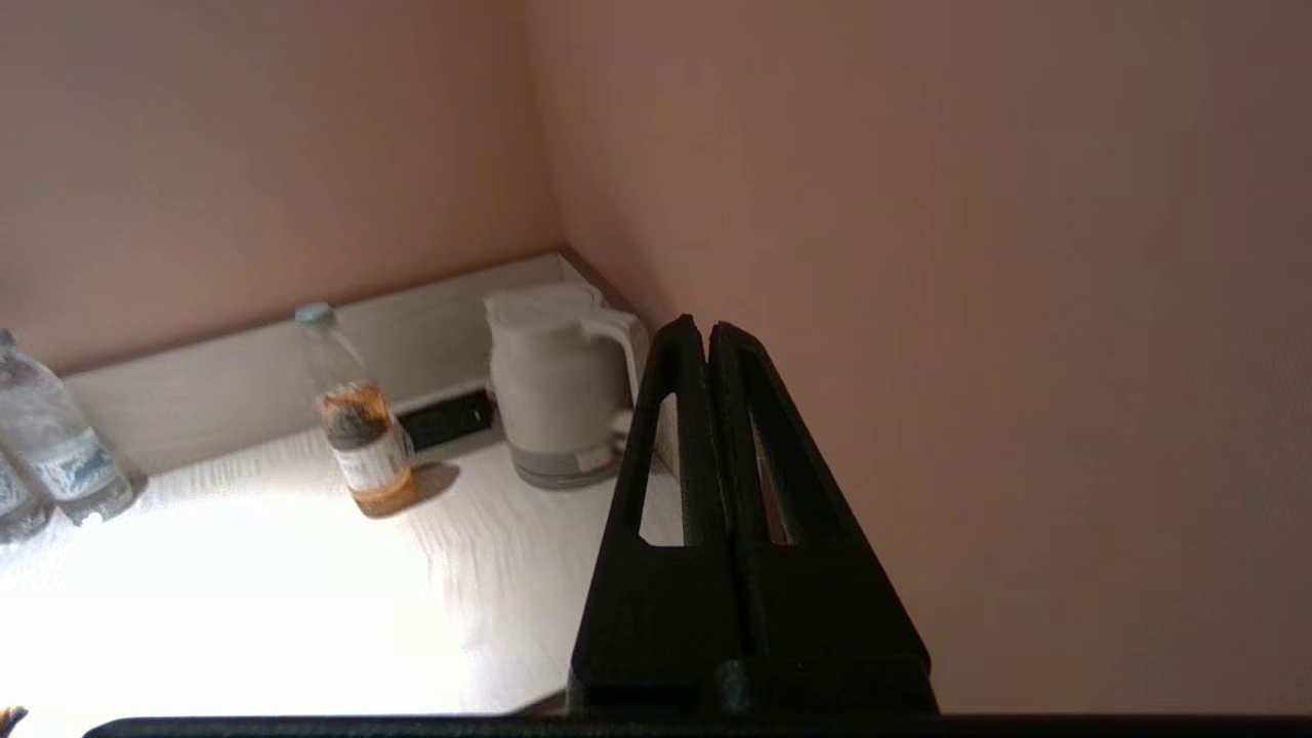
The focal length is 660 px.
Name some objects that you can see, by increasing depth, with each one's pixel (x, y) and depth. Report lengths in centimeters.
- white electric kettle: [566, 366], 63.5 cm
- plastic bottle: [368, 446], 65.4 cm
- plastic bottle: [44, 431], 68.4 cm

